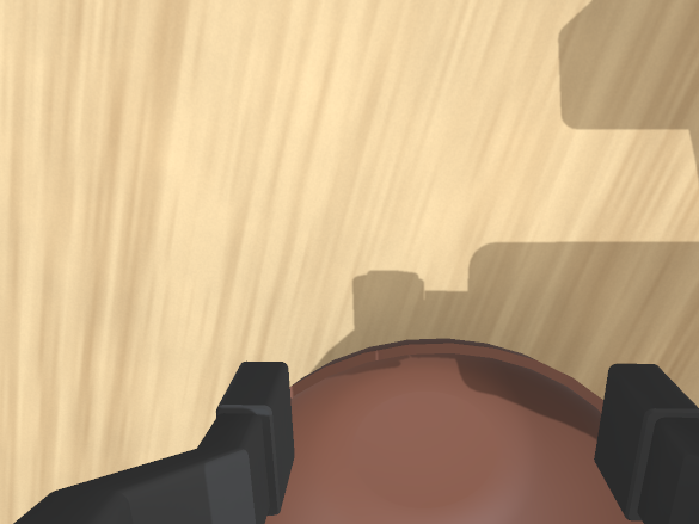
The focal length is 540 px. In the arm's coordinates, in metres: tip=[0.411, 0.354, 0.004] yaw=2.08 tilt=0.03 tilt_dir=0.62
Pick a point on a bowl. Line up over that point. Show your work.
Bowl: at (445, 469)
Spot straight below the gripper: (434, 351)
Error right in the image ≈ 0.009 m
Error up in the image ≈ -0.074 m
Image right, in the arm's axes = (cos(yaw), sin(yaw)) = (cos(2.08), sin(2.08)) = (-0.487, 0.873)
Image up, in the arm's axes = (-sin(yaw), cos(yaw)) = (-0.873, -0.487)
Move = error right × image right + error up × image up = 0.009 × (-0.487, 0.873) + (-0.074) × (-0.873, -0.487) = (0.060, 0.044) m
Target = tip + move = (0.411, 0.354) + (0.060, 0.044) = (0.471, 0.398) m
Length of the move = √(0.060² + 0.044²) = 0.074 m
Lined up before moving (within 0.02 m)? 0.074 ≥ 0.02, so no
